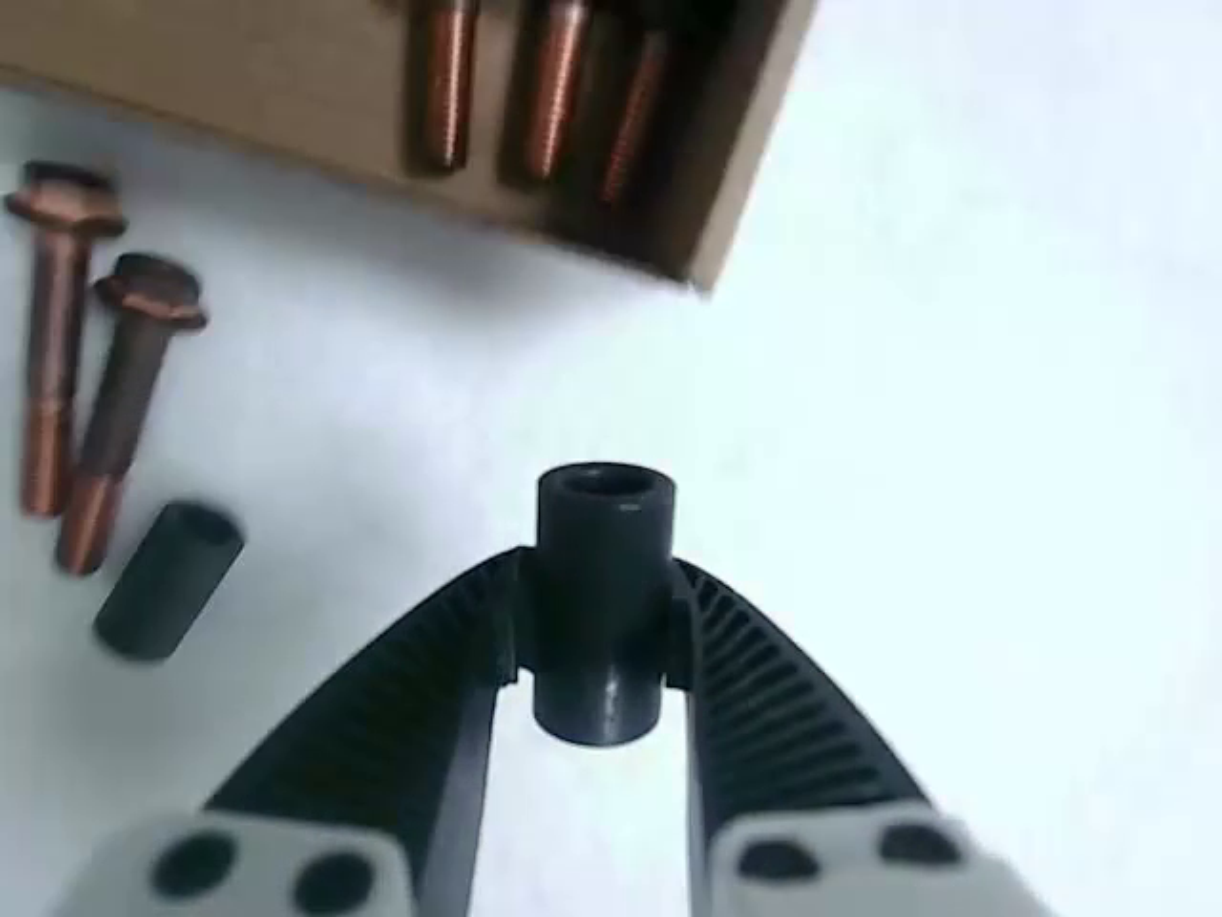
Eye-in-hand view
Please check if the upright black sleeve's width goes beyond 9 mm. Format: JSON
=> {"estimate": true}
Could you estimate how far the upright black sleeve is from the camera? (in millimeters) Format: JSON
=> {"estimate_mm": 118}
Estimate the distance between the camera and the cardboard box. (in millimeters) Format: JSON
=> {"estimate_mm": 163}
